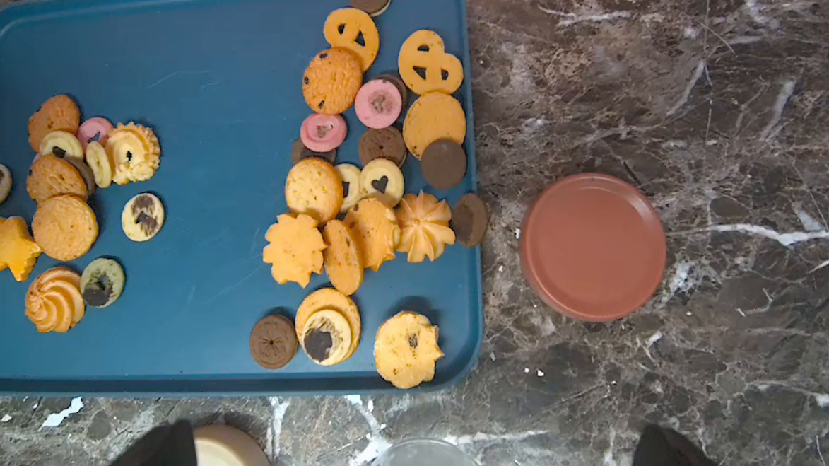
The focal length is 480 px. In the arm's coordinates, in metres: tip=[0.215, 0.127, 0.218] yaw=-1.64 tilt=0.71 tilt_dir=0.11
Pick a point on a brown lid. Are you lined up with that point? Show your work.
Brown lid: pixel (591, 247)
Spot straight below the gripper: (464, 347)
Error right in the picture: about 0.075 m
Error up in the picture: about 0.054 m
Picture right, in the arm's axes = (cos(yaw), sin(yaw)) = (cos(-1.64), sin(-1.64)) = (-0.069, -0.998)
Picture up, in the arm's axes = (-sin(yaw), cos(yaw)) = (0.998, -0.069)
Move = error right * picture right + error up * picture up = 0.075 * (-0.069, -0.998) + 0.054 * (0.998, -0.069) = (0.049, -0.079) m
Goal = tip + move = (0.215, 0.127) + (0.049, -0.079) = (0.264, 0.048) m
Distance to move = sqrt(0.049^2 + (-0.079)^2) = 0.093 m
Lined up (within 0.02 m)? 0.093 >= 0.02, so no
